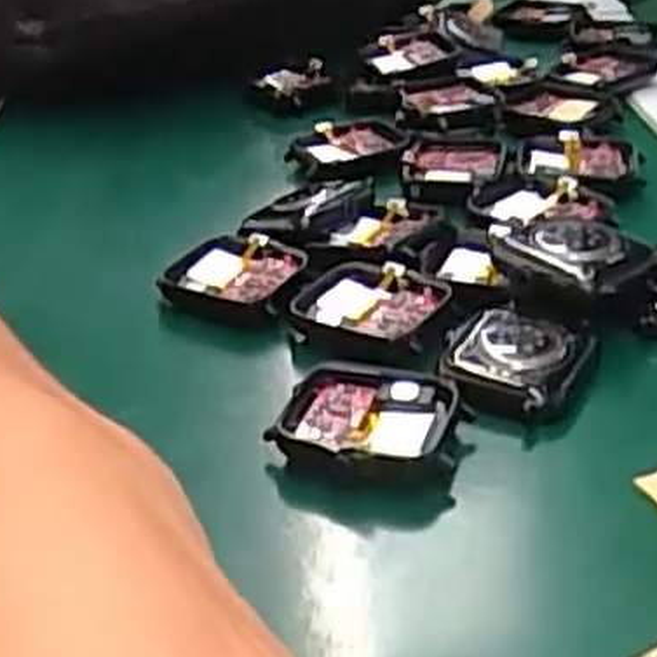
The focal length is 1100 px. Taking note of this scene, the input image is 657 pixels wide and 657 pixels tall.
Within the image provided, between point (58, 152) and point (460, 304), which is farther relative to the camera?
point (58, 152)

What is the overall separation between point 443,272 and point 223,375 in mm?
76

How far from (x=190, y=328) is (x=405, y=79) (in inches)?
7.85

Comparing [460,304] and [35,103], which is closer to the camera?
[460,304]

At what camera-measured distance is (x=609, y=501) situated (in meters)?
0.272

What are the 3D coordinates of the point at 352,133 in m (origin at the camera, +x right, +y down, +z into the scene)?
(0.010, -0.080, 0.453)

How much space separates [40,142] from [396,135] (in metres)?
0.185

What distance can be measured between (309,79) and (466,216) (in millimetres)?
181

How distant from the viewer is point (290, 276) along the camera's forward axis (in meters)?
0.358

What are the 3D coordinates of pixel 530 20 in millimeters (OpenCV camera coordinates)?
(109, -166, 598)

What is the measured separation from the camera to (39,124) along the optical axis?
0.534m

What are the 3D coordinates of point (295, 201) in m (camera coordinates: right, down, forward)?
(-0.012, -0.045, 0.391)

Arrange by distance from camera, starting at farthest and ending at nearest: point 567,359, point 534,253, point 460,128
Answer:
point 460,128 → point 534,253 → point 567,359

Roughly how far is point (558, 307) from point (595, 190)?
88 millimetres

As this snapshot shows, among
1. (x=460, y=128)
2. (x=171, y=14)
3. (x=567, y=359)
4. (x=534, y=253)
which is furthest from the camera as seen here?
(x=171, y=14)

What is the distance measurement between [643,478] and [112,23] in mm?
352

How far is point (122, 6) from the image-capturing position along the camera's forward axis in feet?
1.665

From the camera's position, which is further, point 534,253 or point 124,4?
point 124,4

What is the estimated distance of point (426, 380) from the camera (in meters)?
0.297

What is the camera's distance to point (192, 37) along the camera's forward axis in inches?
19.90

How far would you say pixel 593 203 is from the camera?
1.273ft

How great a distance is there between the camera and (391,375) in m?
0.301

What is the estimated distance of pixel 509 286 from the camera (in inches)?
13.05
